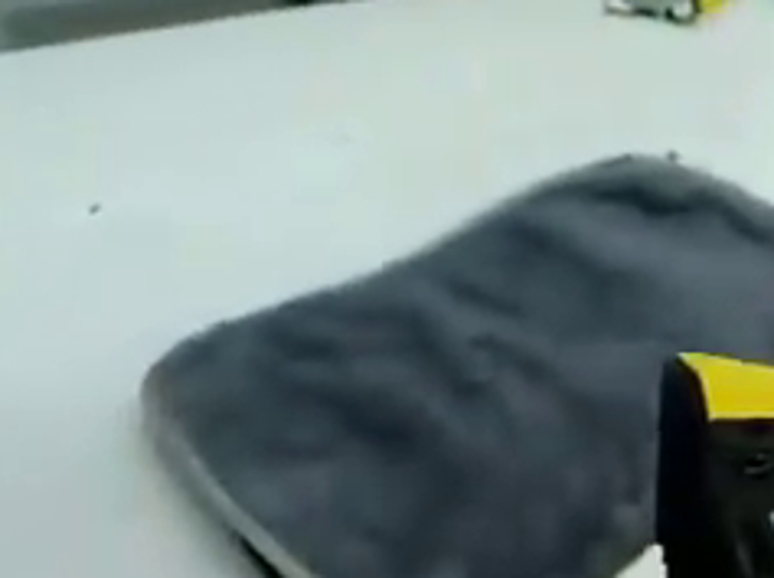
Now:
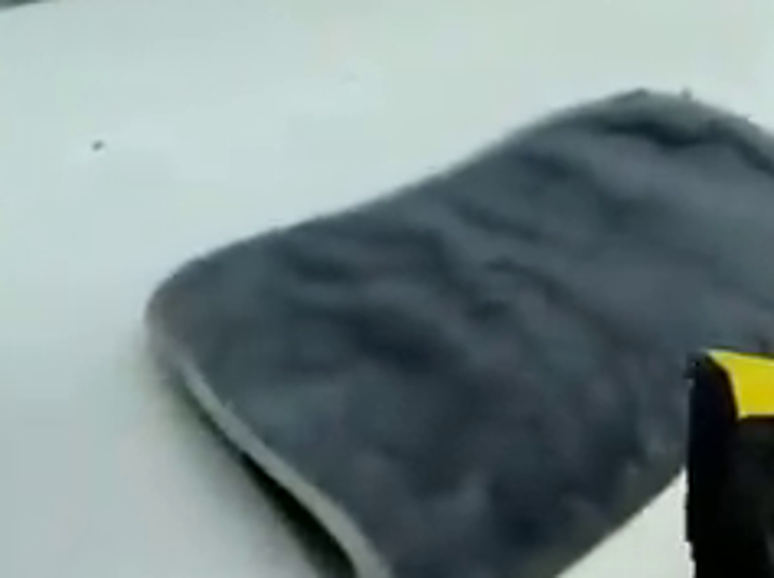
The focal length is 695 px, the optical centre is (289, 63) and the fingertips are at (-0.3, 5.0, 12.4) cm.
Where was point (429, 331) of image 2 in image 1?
[414, 411]
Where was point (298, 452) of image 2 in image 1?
[289, 535]
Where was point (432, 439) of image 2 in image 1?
[414, 523]
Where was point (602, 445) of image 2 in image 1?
[575, 527]
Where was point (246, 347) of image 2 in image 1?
[237, 430]
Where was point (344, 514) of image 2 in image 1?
out of view
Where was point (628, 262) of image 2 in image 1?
[611, 336]
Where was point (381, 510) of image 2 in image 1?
out of view
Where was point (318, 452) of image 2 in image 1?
[306, 537]
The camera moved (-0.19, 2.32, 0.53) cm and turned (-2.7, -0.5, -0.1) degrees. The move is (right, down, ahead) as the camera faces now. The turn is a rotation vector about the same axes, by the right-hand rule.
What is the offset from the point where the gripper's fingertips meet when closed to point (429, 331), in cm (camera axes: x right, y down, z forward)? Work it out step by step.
Match in image 1: (414, 411)
Lens distortion: too large to triangulate
Estimated depth ≈ 22.8 cm
Right of the camera ≈ 4.9 cm
Down from the camera ≈ 9.4 cm
From the fingertips = (right, down, depth) - fingertips = (4.9, 9.4, 22.8) - (-0.3, 5.0, 12.4) = (5.2, 4.4, 10.4) cm
Between the fingers? no
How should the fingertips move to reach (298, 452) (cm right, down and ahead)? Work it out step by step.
Match in image 1: (289, 535)
Lens distortion: too large to triangulate
Estimated depth ≈ 17.5 cm
Right of the camera ≈ 0.3 cm
Down from the camera ≈ 11.0 cm
From the fingertips = (right, down, depth) - fingertips = (0.3, 11.0, 17.5) - (-0.3, 5.0, 12.4) = (0.6, 6.0, 5.1) cm
Between the fingers? no
